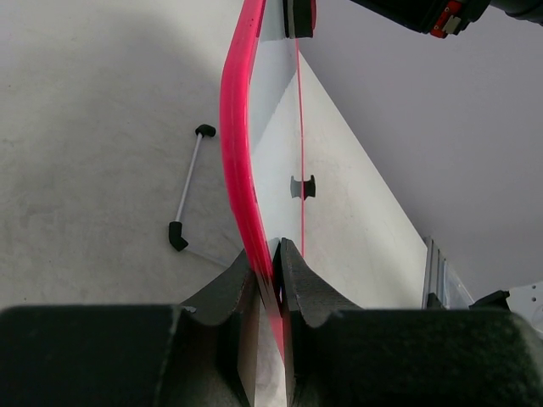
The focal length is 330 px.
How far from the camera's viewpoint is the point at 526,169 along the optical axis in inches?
26.32

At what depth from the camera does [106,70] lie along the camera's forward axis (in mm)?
308

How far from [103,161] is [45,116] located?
1.98 inches

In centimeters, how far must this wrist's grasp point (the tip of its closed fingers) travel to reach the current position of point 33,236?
16.1

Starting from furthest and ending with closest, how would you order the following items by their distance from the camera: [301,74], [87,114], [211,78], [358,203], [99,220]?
[301,74]
[358,203]
[211,78]
[87,114]
[99,220]

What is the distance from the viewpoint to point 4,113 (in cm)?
22.7

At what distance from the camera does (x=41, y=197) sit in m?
0.221

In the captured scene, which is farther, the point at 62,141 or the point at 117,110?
the point at 117,110

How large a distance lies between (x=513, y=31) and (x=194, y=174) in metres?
0.634

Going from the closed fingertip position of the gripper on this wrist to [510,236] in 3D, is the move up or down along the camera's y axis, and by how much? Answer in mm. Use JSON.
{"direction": "down", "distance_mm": 44}

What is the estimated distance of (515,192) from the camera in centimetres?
69.3

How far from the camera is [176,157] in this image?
12.81 inches

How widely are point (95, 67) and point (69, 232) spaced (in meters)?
0.165

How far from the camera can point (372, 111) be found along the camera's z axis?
2.437 feet

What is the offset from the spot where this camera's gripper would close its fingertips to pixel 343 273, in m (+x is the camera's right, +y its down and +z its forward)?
(0.097, 0.071, 0.305)

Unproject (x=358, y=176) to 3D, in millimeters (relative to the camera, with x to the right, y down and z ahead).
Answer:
(167, -63, 655)

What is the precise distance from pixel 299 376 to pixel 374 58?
29.69 inches

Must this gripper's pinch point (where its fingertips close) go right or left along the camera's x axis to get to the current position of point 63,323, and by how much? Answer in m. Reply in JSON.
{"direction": "left", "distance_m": 0.020}

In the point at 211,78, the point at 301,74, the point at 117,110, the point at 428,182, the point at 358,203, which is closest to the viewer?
the point at 117,110

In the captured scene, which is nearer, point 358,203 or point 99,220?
point 99,220

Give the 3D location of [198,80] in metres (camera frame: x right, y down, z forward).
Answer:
(-0.091, -0.157, 0.406)

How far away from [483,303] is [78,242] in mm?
553

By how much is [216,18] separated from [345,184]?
0.340 m

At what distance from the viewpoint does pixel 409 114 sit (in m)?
0.714

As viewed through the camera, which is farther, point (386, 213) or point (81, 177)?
point (386, 213)

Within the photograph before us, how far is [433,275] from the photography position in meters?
0.715

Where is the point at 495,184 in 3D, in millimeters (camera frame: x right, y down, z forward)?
(473, -52, 704)
